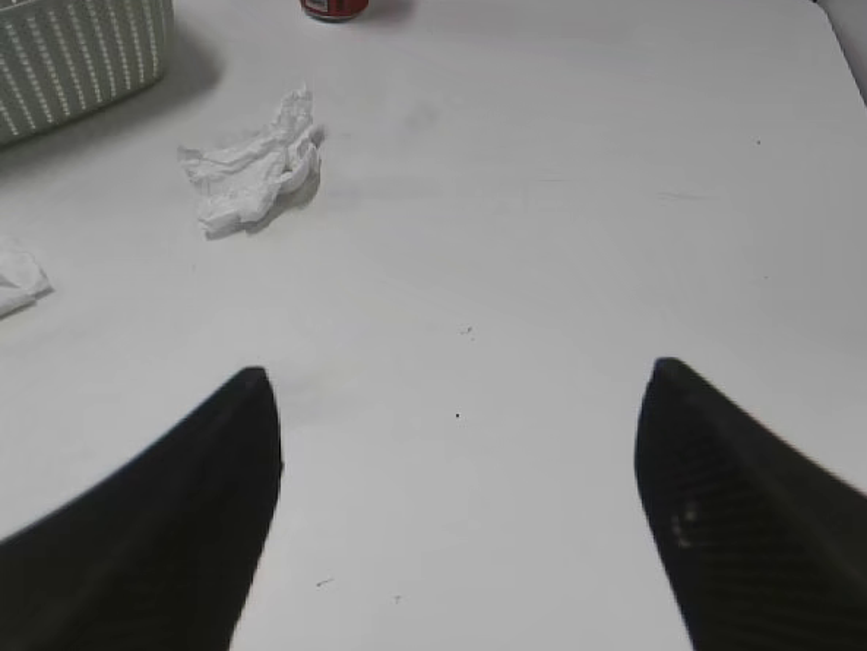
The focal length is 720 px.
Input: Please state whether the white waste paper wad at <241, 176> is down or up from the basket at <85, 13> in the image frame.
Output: down
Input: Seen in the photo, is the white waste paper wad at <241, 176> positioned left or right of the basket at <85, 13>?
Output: right
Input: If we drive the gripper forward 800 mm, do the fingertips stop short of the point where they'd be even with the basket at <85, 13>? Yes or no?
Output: no
